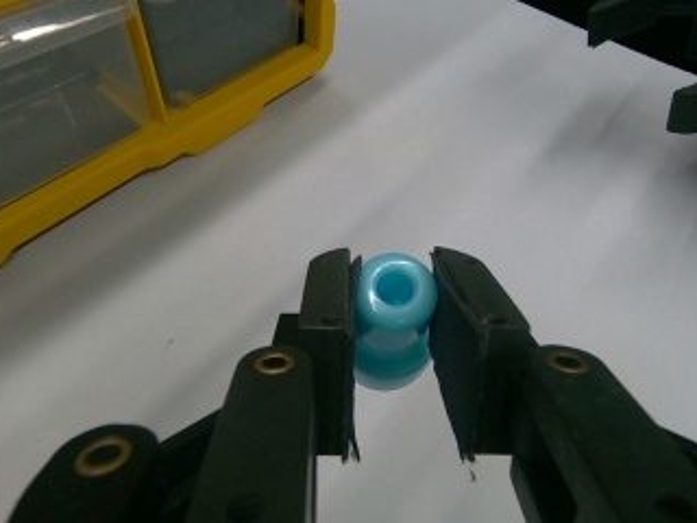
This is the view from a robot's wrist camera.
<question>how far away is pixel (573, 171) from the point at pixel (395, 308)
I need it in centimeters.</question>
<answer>27.1cm</answer>
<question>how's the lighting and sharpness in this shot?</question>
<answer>the light is soft and a bit dim, and the image looks slightly grainy and soft.</answer>
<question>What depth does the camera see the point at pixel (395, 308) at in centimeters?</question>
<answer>9.0cm</answer>
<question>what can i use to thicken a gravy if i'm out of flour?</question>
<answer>a cornstarch slurry</answer>
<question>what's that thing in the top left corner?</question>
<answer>it looks like part of a yellow-framed case or organizer with clear panels.</answer>
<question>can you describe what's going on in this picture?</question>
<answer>a black gripper is holding something shiny and light blue, with a round hole in it, between its two fingers above a white surface. part of a yellow-framed case with clear panels shows at the upper left, and some dark parts poke in at the upper right.</answer>
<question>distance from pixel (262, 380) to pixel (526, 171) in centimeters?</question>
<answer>28.2cm</answer>
